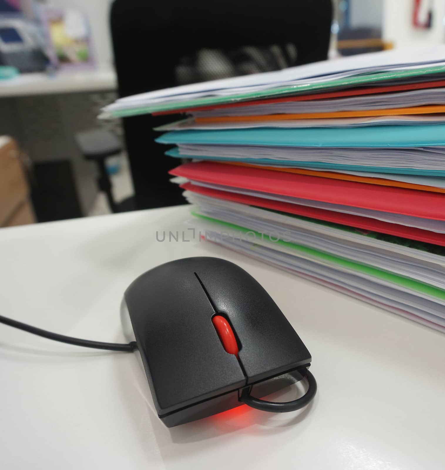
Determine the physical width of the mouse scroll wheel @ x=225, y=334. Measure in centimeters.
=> about 0.6 centimeters
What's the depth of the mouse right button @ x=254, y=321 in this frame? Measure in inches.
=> about 7.6 inches
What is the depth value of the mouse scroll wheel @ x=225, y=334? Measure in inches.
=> about 7.3 inches
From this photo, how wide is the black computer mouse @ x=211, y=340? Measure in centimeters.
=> about 6.6 centimeters
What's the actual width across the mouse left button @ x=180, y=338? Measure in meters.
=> about 0.030 meters
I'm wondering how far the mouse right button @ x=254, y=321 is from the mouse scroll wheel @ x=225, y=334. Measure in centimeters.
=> about 1.4 centimeters
